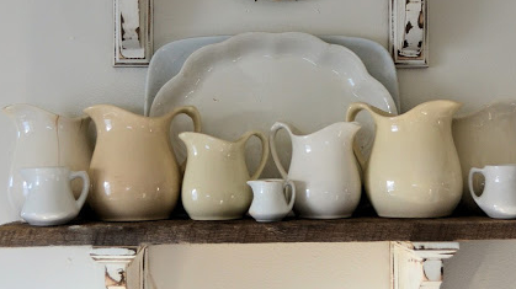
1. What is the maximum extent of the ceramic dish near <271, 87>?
Maybe 0.40 m.
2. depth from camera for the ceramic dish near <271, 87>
Maybe 2.62 m.
